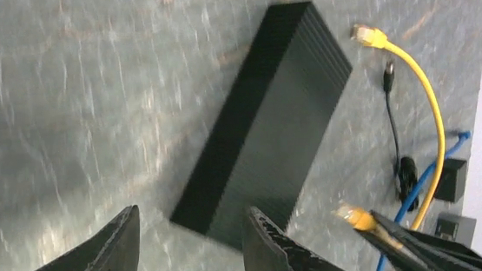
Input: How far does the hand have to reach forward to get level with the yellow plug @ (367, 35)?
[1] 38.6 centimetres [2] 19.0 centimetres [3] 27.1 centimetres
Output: 2
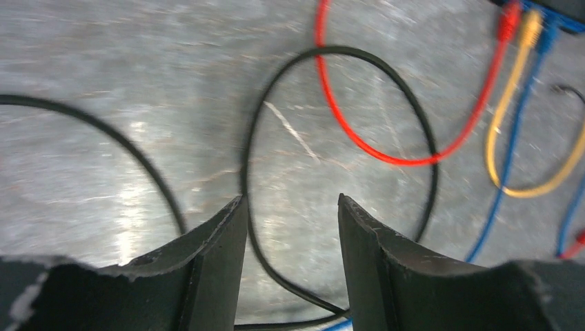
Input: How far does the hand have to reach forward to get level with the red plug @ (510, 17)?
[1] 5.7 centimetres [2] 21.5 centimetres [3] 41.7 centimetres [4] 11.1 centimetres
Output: 2
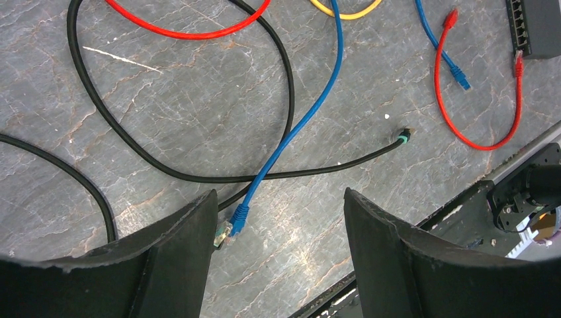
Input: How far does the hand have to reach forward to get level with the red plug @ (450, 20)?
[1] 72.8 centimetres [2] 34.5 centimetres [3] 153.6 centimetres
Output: 2
